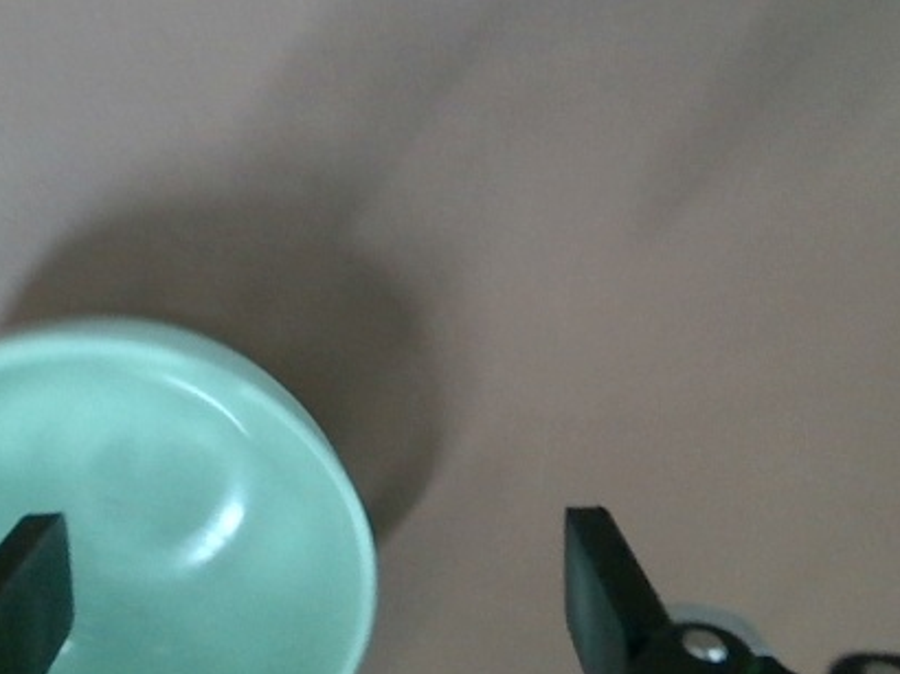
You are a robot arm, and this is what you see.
**In the camera on the hand, the green bowl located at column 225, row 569 is how much up or down from the gripper center line? Use a full sentence.**
In the gripper frame, the vertical correction needed to align with the green bowl is 53 millimeters down.

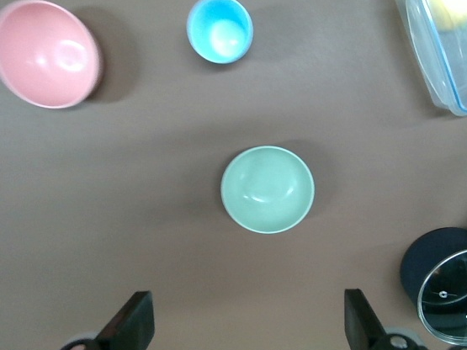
**In the camera on the hand, the green bowl located at column 267, row 182 is how much up or down from the gripper center line? Use a full sentence.**
In the gripper frame, the vertical correction needed to align with the green bowl located at column 267, row 182 is 6 millimeters up.

